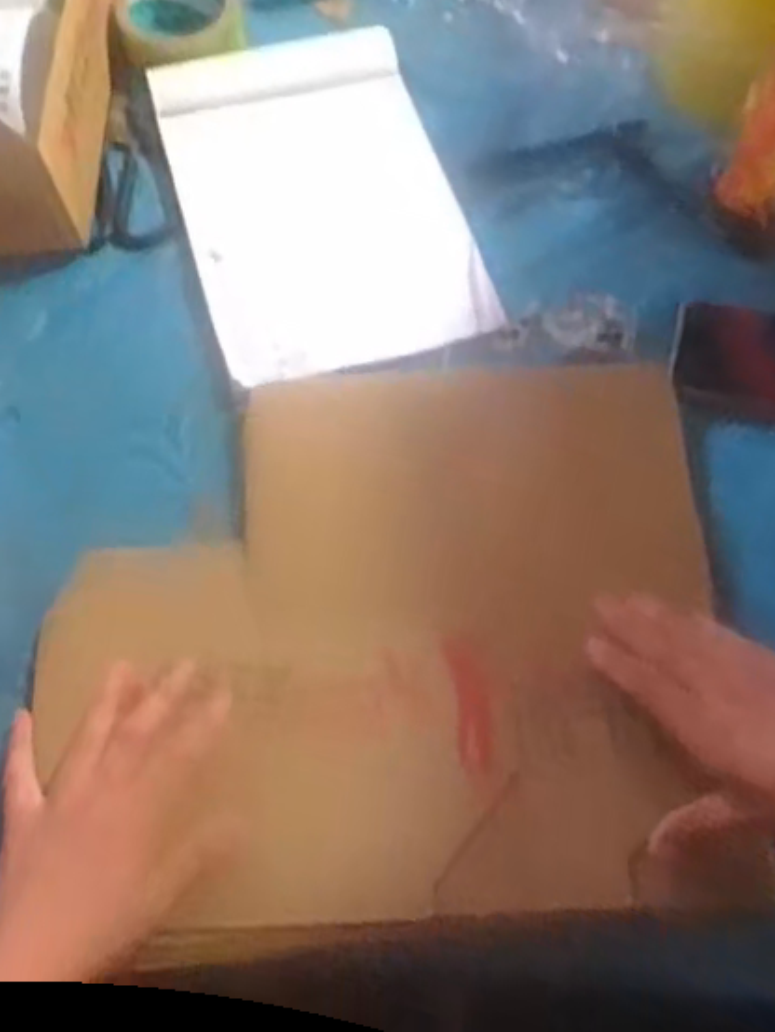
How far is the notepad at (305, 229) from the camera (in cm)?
74.6
